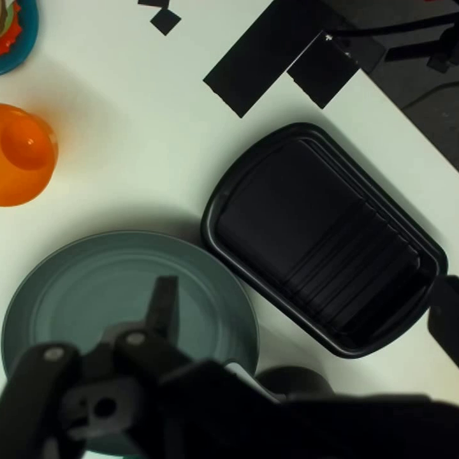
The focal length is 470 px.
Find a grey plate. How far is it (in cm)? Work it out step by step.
Pixel: (86, 289)
Edges: (11, 302), (249, 302)
Size in the image = 249 - 11 = 238 px
Actual size: about 22.7 cm
Depth = focal length * actual size / size in the image = 470 * 22.7 / 238 = 44.8 cm
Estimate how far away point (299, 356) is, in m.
0.522
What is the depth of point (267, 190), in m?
0.456
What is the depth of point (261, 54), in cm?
42.3
